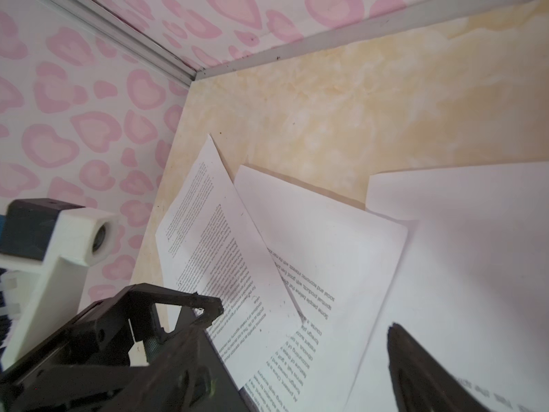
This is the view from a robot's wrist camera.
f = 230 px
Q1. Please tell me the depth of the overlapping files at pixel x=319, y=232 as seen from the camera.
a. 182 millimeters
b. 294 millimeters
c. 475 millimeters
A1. a

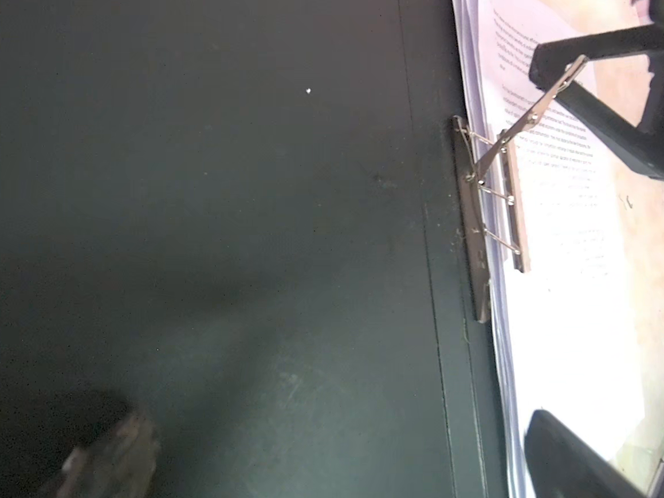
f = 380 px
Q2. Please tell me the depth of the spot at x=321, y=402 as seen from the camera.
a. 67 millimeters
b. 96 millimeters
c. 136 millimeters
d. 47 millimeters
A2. c

